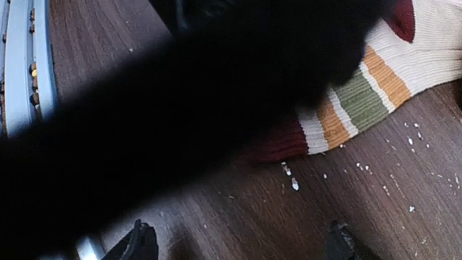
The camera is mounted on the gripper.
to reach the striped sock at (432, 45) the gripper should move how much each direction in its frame 160 millimetres right, then 51 millimetres up, then 117 millimetres forward.
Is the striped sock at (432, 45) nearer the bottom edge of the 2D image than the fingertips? No.
